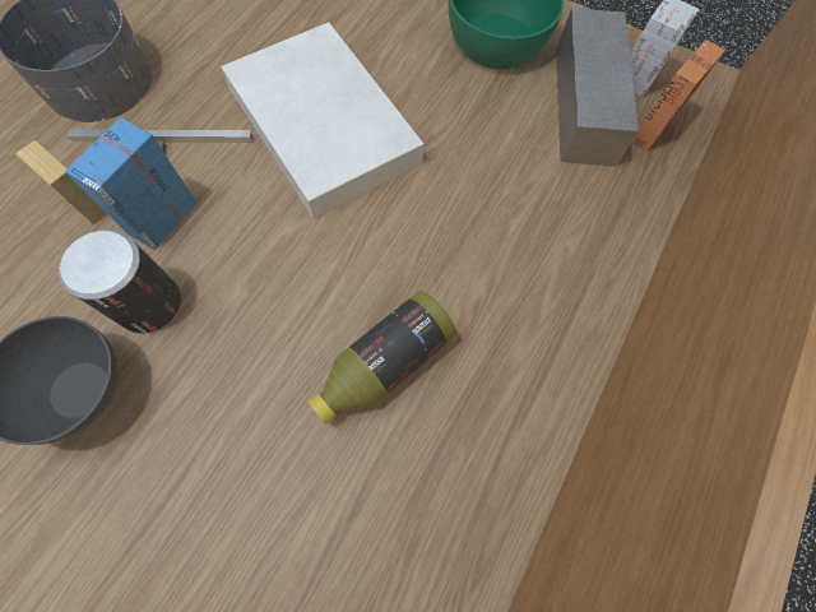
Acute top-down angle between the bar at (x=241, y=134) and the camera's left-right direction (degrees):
1 deg
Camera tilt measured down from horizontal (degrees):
69 deg
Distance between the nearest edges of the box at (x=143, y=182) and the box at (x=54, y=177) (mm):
39 millimeters
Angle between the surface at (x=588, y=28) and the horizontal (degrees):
0 deg
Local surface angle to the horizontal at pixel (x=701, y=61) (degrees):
1 deg
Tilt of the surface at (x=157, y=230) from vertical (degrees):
0 deg
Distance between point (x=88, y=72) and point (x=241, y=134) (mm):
185 millimeters
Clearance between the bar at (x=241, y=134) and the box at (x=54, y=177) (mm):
67 millimeters
